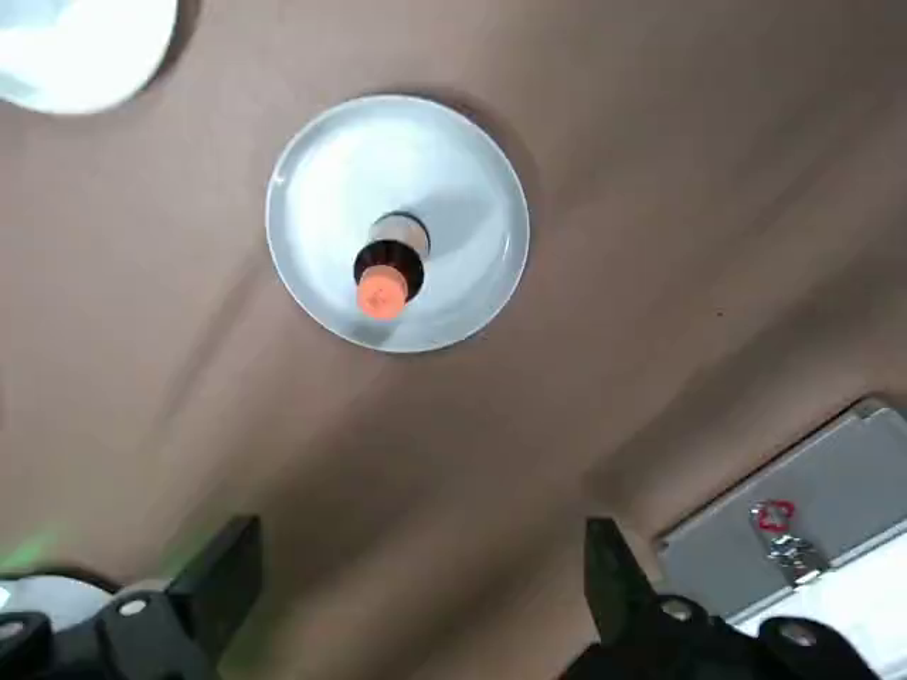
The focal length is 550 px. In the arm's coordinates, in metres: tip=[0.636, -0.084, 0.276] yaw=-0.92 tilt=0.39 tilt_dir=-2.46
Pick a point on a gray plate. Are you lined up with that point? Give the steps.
Gray plate: pixel (468, 184)
Going straight down, the gripper lands at: (444, 228)
Gap right in the image ≈ 0.017 m
Gap up in the image ≈ 0.031 m
Image right, in the arm's axes = (cos(yaw), sin(yaw)) = (cos(-0.92), sin(-0.92)) = (0.606, -0.796)
Image up, in the arm's axes = (-sin(yaw), cos(yaw)) = (0.796, 0.606)
Move = gap right × image right + gap up × image up = 0.017 × (0.606, -0.796) + 0.031 × (0.796, 0.606) = (0.035, 0.005) m
New position = tip + move = (0.636, -0.084) + (0.035, 0.005) = (0.671, -0.079) m
Distance to move = √(0.035² + 0.005²) = 0.035 m
Lined up (within 0.02 m)? 0.035 ≥ 0.02, so no
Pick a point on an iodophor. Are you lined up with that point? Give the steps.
Iodophor: pixel (386, 276)
Going straight down, the gripper lands at: (444, 228)
Gap right in the image ≈ -0.031 m
Gap up in the image ≈ 0.000 m
Image right, in the arm's axes = (cos(yaw), sin(yaw)) = (cos(-0.92), sin(-0.92)) = (0.606, -0.796)
Image up, in the arm's axes = (-sin(yaw), cos(yaw)) = (0.796, 0.606)
Move = gap right × image right + gap up × image up = -0.031 × (0.606, -0.796) + 0.000 × (0.796, 0.606) = (-0.019, 0.025) m
New position = tip + move = (0.636, -0.084) + (-0.019, 0.025) = (0.617, -0.059) m
Distance to move = √((-0.019)² + 0.025²) = 0.031 m
Lined up (within 0.02 m)? 0.031 ≥ 0.02, so no
